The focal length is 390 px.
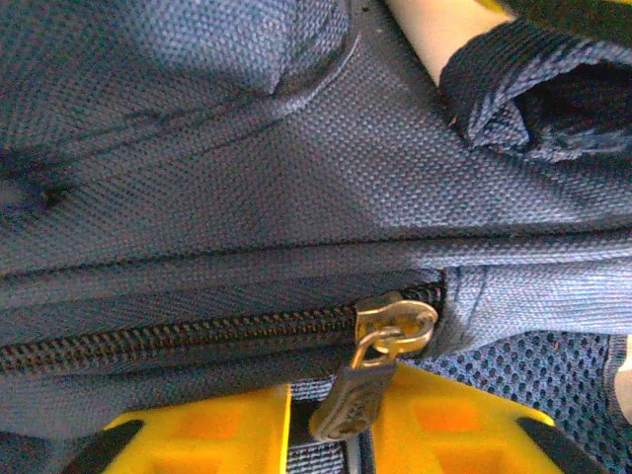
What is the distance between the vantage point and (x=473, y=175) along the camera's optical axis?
0.067 meters

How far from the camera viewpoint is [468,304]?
0.071 meters

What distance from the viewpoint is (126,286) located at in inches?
2.34

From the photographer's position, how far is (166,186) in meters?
0.062

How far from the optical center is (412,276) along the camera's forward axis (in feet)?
0.227

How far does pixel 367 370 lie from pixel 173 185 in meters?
0.046

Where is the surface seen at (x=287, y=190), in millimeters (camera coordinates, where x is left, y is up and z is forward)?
(5, 8, 62)

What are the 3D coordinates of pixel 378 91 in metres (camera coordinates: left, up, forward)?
(-0.010, 0.026, 0.068)

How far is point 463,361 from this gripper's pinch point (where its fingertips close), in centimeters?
4.9

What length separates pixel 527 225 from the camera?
0.224 feet

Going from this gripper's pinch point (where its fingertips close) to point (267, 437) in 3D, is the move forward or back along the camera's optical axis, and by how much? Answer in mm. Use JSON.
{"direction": "back", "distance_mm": 30}

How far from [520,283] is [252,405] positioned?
5.4 cm

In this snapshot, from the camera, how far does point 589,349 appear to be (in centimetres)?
12.8

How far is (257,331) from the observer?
2.58 inches

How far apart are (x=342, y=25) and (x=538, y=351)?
0.114 meters

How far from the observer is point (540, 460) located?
53 mm

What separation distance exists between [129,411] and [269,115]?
0.057 metres

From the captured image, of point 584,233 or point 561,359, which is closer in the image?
point 584,233

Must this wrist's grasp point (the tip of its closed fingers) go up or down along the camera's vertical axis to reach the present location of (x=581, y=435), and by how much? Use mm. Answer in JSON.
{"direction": "down", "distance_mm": 32}

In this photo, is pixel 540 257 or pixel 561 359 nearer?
pixel 540 257

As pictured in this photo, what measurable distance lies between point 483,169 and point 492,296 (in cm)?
2.3

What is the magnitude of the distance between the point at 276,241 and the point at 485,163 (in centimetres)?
3.8

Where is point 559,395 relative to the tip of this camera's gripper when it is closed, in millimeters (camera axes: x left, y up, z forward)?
(-76, -16, 31)

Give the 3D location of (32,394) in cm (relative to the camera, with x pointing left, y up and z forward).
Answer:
(4.9, -2.7, 6.5)
